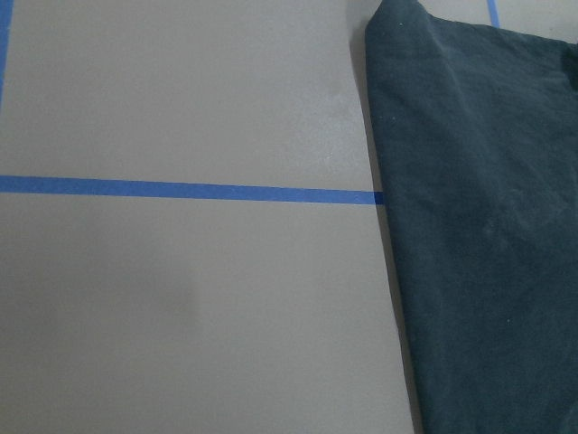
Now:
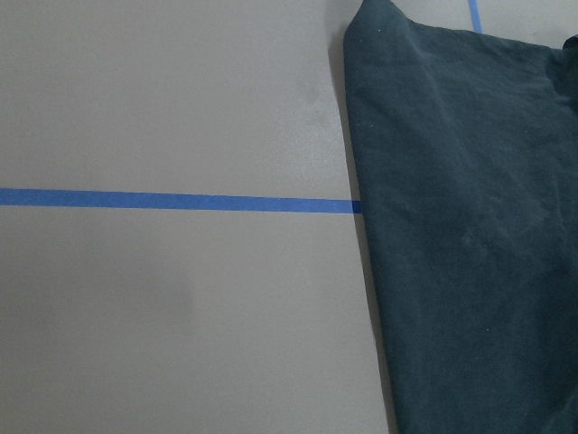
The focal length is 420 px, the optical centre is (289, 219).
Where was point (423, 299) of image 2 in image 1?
[445, 289]
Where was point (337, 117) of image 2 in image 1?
[359, 109]
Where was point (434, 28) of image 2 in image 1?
[453, 22]
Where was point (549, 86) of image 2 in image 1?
[566, 80]
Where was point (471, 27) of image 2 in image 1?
[489, 22]
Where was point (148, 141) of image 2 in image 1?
[176, 132]
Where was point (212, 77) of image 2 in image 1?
[237, 69]
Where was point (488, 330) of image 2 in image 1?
[509, 320]
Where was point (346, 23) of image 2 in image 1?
[367, 17]
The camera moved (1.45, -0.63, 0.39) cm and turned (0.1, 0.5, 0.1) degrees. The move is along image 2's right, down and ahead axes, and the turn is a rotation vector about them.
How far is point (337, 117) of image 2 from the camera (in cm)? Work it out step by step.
In image 1: (359, 109)
Lens distortion: small
Corrected for the turn = (359, 109) rotated by (-0.1, -0.5, -0.1) degrees = (355, 110)
Parallax in x = 355 - 337 = 18 px
Pixels from centre = 355 - 289 = 66 px
Depth = (focal length × move right - pixels from centre × move ahead) / parallax = (420 × 1.45 - 66 × 0.39) / 18 = (609 - 25.74) / 18 = 583.26 / 18 = 32.4 cm
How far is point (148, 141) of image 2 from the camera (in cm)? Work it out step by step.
In image 1: (176, 132)
Lens distortion: small
Corrected for the turn = (176, 132) rotated by (-0.1, -0.5, -0.1) degrees = (172, 133)
Parallax in x = 172 - 148 = 24 px
Pixels from centre = 172 - 289 = -117 px
Depth = (focal length × move right - pixels from centre × move ahead) / parallax = (420 × 1.45 - (-117) × 0.39) / 24 = (609 - (-45.63)) / 24 = 654.63 / 24 = 27.3 cm
